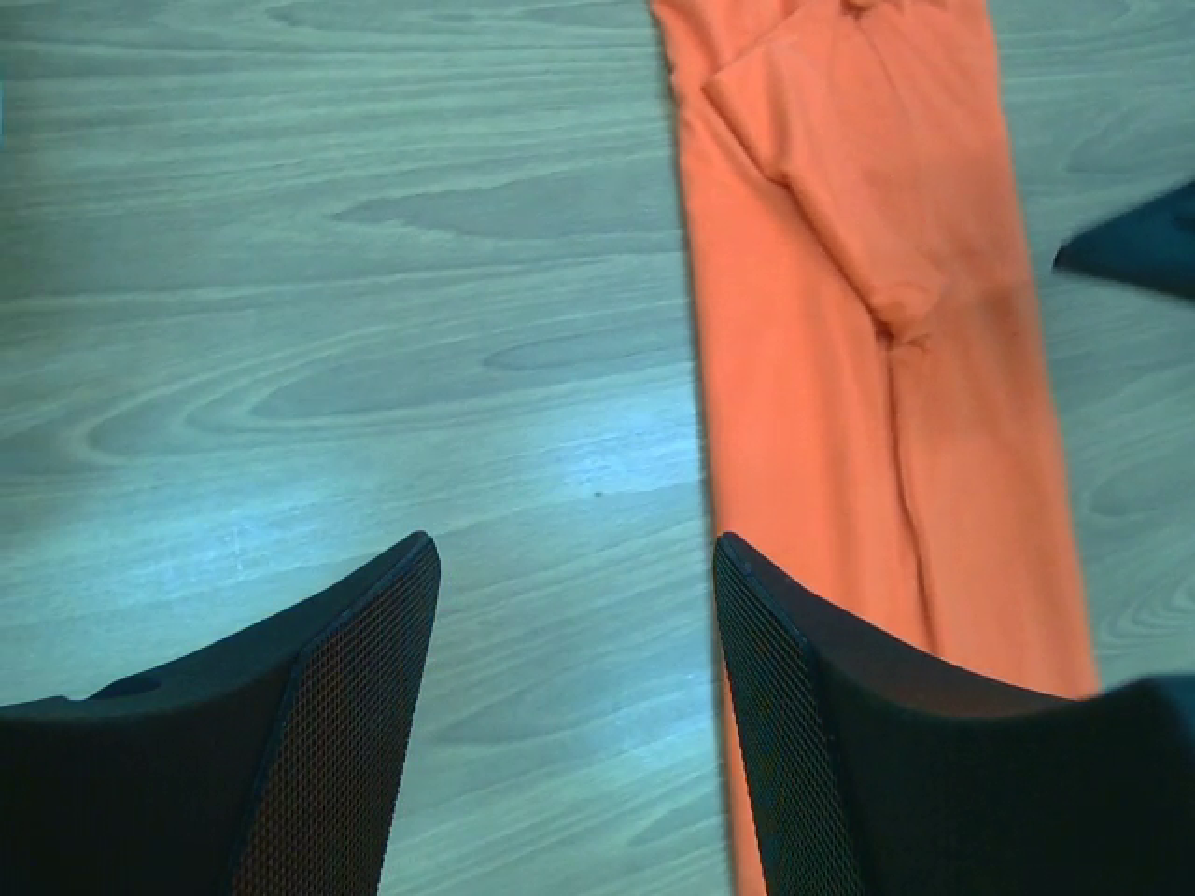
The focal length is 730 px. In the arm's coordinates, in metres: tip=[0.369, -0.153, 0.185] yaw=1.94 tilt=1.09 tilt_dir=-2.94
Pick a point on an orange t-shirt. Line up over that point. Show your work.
Orange t-shirt: at (885, 447)
Where the gripper would land: (462, 572)
Error right in the image ≈ 0.206 m
Error up in the image ≈ 0.064 m
Image right, in the arm's axes = (cos(yaw), sin(yaw)) = (cos(1.94), sin(1.94)) = (-0.361, 0.933)
Image up, in the arm's axes = (-sin(yaw), cos(yaw)) = (-0.933, -0.361)
Move = error right · image right + error up · image up = 0.206 · (-0.361, 0.933) + 0.064 · (-0.933, -0.361) = (-0.134, 0.169) m
Target = tip + move = (0.369, -0.153) + (-0.134, 0.169) = (0.235, 0.016) m
Distance to move = √((-0.134)² + 0.169²) = 0.216 m
Lined up before the move (within 0.02 m)? 0.216 ≥ 0.02, so no
